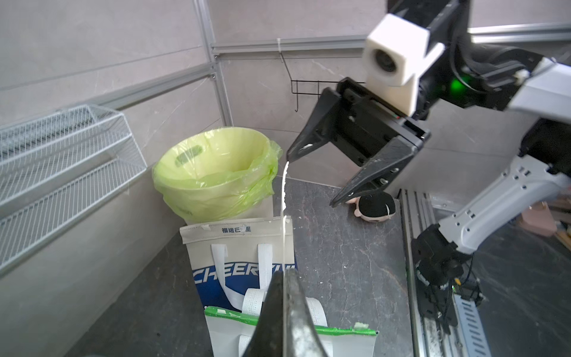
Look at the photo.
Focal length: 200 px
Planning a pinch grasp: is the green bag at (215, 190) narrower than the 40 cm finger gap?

yes

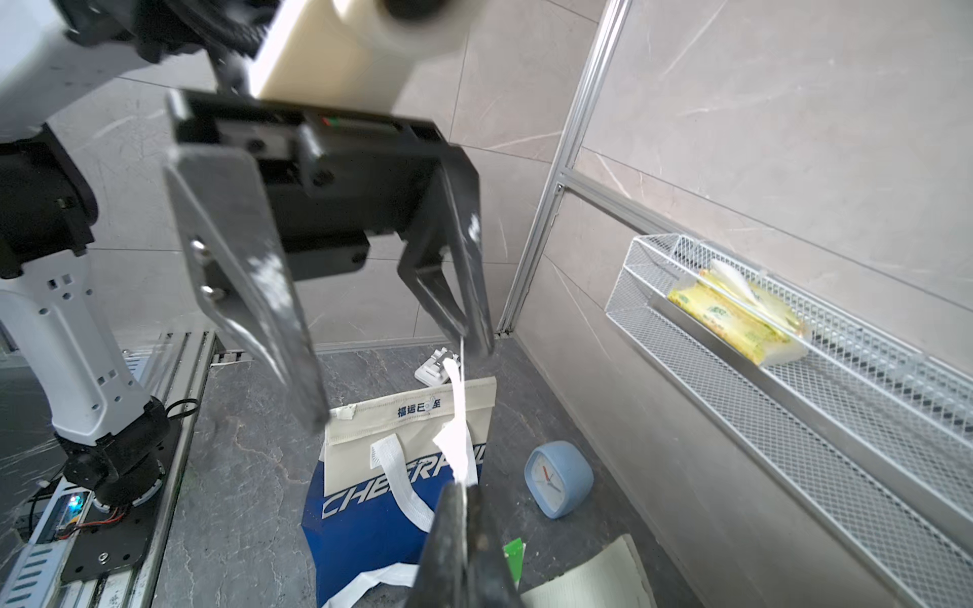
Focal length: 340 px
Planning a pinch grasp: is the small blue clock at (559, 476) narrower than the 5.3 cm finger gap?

no

